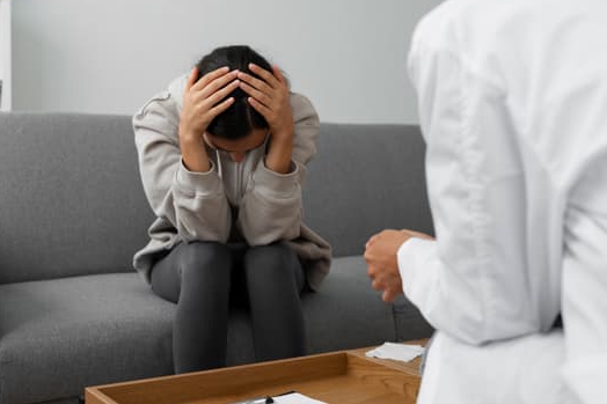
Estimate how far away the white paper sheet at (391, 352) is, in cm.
156.6
